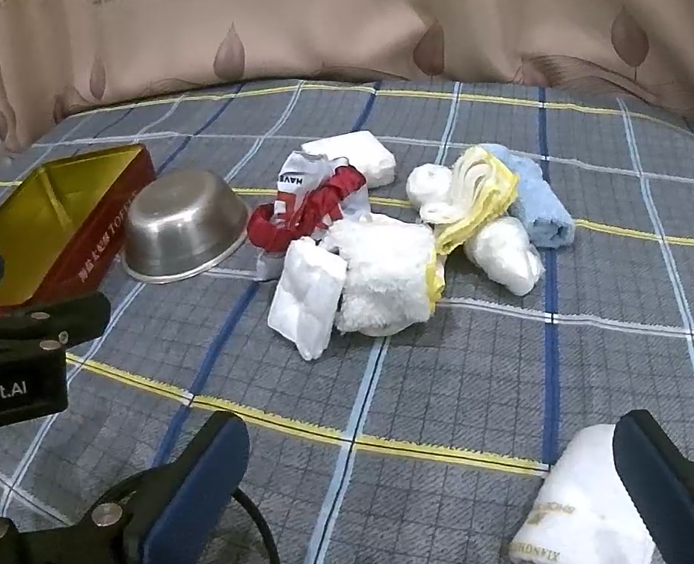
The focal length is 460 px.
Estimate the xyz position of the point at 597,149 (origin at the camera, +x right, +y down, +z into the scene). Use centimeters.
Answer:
(26.6, -14.5, 42.9)

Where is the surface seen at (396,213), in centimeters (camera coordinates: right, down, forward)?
(4.1, -5.7, 38.3)

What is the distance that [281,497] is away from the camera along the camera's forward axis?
0.215m

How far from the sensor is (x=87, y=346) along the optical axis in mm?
309

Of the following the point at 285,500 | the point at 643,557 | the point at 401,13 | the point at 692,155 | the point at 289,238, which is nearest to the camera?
the point at 643,557

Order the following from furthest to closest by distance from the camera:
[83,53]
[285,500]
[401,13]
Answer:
1. [83,53]
2. [401,13]
3. [285,500]

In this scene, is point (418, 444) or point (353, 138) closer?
point (418, 444)

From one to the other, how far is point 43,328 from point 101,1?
74.1 centimetres

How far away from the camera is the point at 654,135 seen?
1.389 feet

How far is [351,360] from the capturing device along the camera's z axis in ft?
0.908

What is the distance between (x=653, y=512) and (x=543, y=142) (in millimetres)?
456

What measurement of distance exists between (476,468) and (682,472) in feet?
0.518

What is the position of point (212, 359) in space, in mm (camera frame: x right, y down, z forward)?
(-88, 49, 287)

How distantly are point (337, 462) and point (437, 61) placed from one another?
19.85 inches

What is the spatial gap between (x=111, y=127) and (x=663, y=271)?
0.745 meters

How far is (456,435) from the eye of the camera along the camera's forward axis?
227 millimetres

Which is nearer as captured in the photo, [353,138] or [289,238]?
[289,238]

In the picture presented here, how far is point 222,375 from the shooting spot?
27.5cm

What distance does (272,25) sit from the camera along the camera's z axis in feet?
1.881

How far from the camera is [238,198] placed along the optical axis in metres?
0.400

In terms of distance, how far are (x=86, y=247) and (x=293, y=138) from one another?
0.263 meters

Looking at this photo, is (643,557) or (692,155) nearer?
(643,557)

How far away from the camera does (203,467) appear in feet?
0.286
